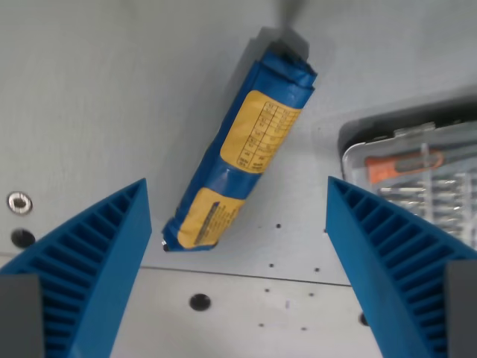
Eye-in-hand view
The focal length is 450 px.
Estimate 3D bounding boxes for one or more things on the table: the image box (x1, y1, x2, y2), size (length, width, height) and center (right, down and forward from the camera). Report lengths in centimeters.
- blue battery pack: [162, 44, 317, 251]; [14.6, 3.8, 3.0]; [-0.3, -1.5, 29.4] cm

